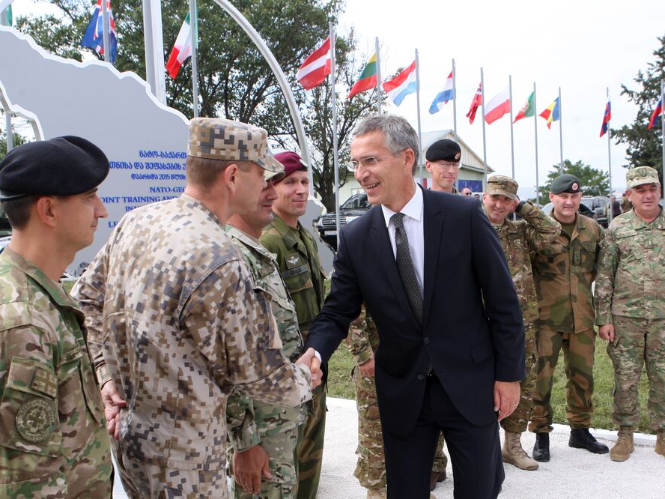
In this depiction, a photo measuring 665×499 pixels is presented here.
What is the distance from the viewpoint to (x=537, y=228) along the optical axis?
4057 millimetres

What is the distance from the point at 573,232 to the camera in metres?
4.25

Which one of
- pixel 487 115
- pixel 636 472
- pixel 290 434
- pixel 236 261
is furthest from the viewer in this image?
pixel 487 115

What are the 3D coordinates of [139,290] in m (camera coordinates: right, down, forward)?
(-0.57, 0.12, 1.65)

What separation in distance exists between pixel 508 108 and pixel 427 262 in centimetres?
1851

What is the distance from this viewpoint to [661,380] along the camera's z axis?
405cm

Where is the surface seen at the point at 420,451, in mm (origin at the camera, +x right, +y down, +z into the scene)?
(386, 885, 2450)

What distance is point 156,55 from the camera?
14.1 ft

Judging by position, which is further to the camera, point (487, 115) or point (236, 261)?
point (487, 115)

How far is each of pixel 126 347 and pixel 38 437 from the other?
438 millimetres

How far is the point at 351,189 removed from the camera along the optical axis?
128 ft

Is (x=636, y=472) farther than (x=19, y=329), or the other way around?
(x=636, y=472)

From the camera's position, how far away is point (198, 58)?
21.0 metres

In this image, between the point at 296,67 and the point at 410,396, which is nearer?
the point at 410,396

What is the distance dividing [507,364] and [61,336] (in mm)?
1711

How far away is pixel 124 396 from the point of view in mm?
1817

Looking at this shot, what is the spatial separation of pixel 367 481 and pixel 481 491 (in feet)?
4.07

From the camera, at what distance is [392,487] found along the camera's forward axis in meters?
2.53

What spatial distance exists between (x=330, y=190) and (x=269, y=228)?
2386 centimetres

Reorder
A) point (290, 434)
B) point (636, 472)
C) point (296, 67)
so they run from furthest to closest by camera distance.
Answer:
1. point (296, 67)
2. point (636, 472)
3. point (290, 434)

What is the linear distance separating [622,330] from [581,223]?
85 centimetres

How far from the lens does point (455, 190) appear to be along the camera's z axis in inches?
166

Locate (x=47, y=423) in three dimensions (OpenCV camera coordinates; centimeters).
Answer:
(-70, 43, 137)
